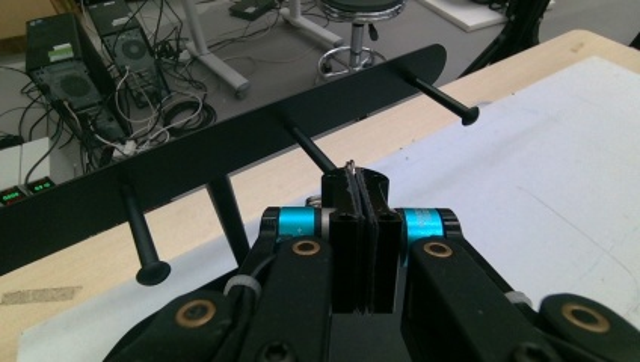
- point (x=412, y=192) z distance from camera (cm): 34.1
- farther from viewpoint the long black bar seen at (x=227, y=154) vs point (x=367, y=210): long black bar seen at (x=227, y=154)
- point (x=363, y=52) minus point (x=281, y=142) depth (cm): 135.1
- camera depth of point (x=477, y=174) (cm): 35.8
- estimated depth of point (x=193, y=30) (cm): 159.8
